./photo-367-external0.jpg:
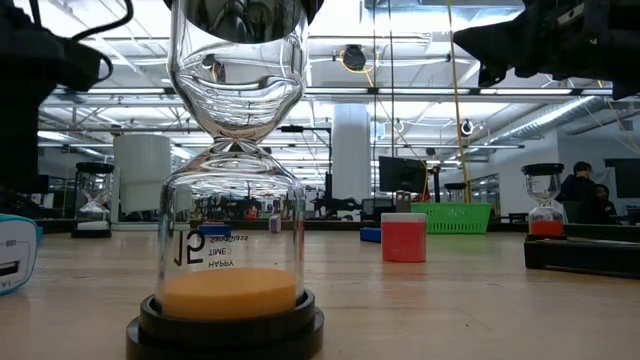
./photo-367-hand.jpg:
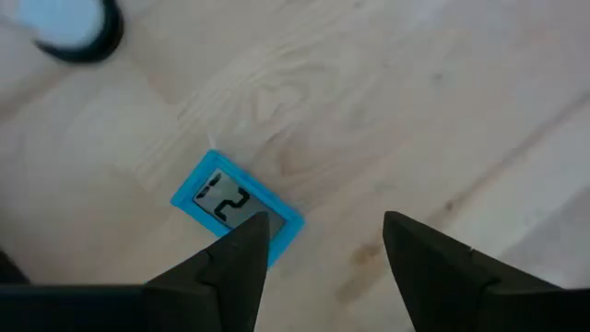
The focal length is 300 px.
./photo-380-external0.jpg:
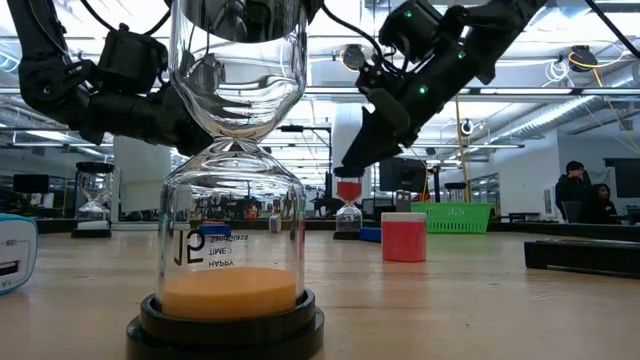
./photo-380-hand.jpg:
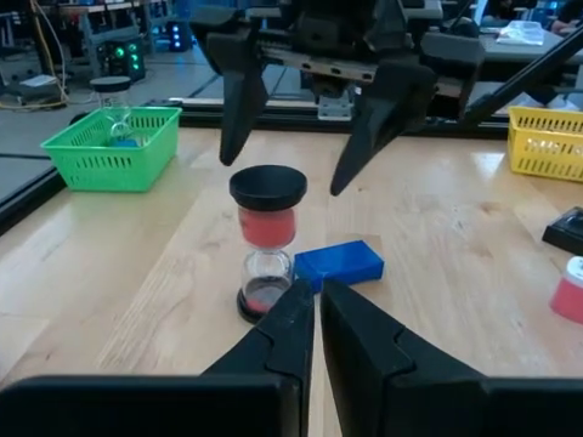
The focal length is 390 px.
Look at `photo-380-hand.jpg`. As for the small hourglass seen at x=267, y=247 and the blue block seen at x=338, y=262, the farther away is the blue block.
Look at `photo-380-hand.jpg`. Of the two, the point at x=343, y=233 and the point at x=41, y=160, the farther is the point at x=41, y=160.
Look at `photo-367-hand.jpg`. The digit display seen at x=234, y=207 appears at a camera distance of 15 cm.
